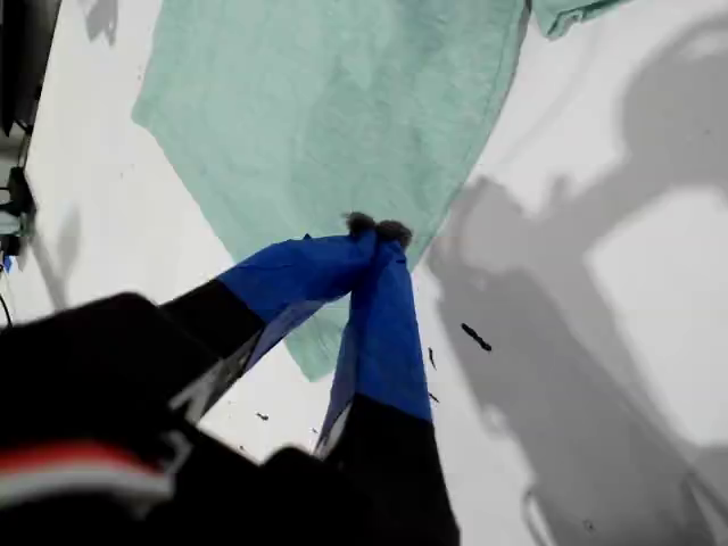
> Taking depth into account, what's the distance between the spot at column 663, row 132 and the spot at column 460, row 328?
10.9 centimeters
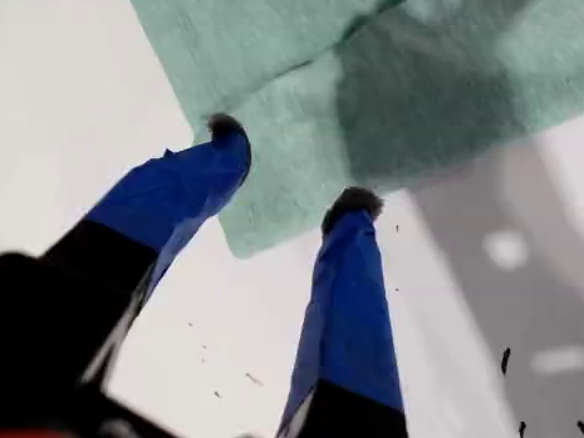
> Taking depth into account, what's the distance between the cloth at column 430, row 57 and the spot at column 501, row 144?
4.0 centimeters
